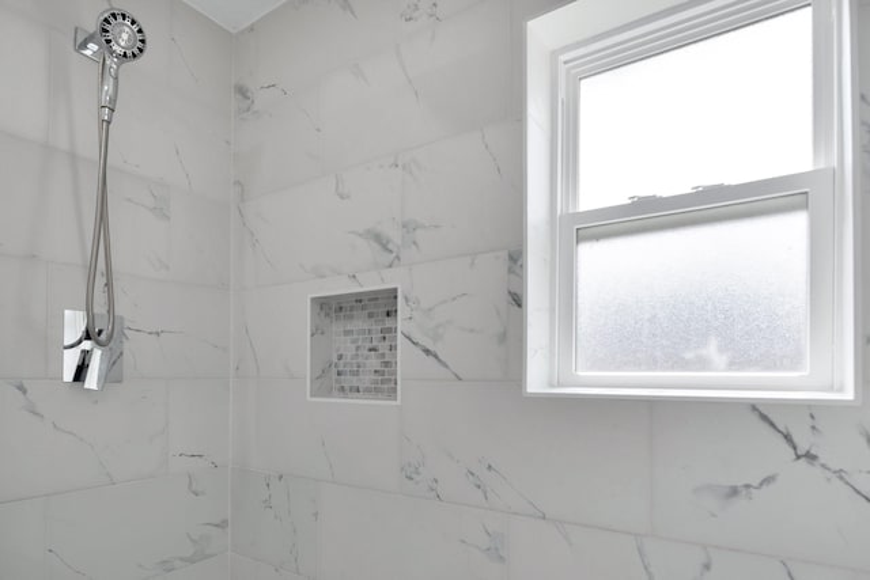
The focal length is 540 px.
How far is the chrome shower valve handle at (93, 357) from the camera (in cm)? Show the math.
Opposite edges: (96, 313), (96, 390)
Actual size ≈ 20.9 cm
Apparent size = 390 − 313 = 77 px
Distance = focal length × actual size / apparent size = 540 × 20.9 / 77 = 146.6 cm
